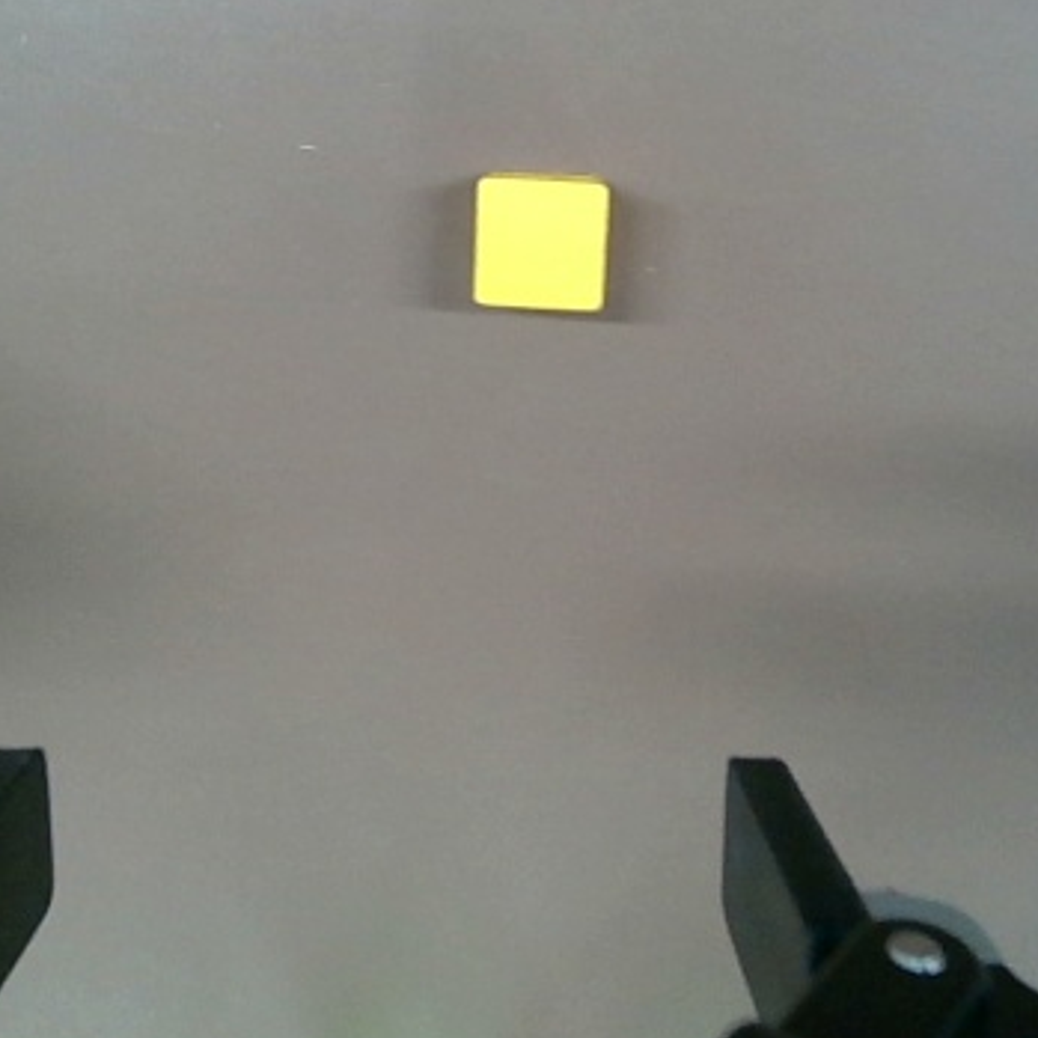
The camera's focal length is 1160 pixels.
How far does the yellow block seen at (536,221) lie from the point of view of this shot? The distance from the camera to the yellow block seen at (536,221) is 44 centimeters.
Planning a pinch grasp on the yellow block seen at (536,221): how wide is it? The width of the yellow block seen at (536,221) is 5 centimeters.
